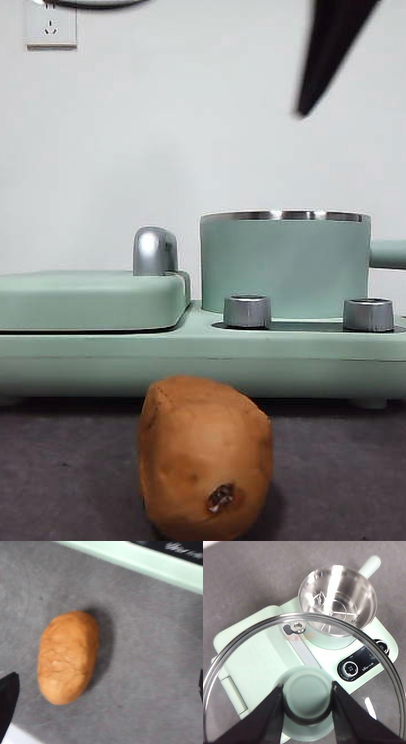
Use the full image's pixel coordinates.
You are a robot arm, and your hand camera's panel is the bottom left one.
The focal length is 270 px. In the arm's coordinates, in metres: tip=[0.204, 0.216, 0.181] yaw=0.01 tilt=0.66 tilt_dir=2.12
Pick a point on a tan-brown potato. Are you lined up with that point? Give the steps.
Tan-brown potato: at (68, 657)
Going straight down, the gripper lands at: (167, 674)
Error right in the image ~ -0.081 m
Error up in the image ~ 0.014 m
Image right, in the arm's axes = (cos(yaw), sin(yaw)) = (cos(0.01), sin(0.01)) = (1.000, 0.010)
Image up, in the arm's axes = (-sin(yaw), cos(yaw)) = (-0.010, 1.000)
Move = error right * image right + error up * image up = -0.081 * (1.000, 0.010) + 0.014 * (-0.010, 1.000) = (-0.081, 0.013) m
New position = tip + move = (0.204, 0.216) + (-0.081, 0.013) = (0.123, 0.229) m
Distance to move = sqrt((-0.081)**2 + 0.013**2) = 0.082 m
Lined up (within 0.02 m)? 0.082 >= 0.02, so no
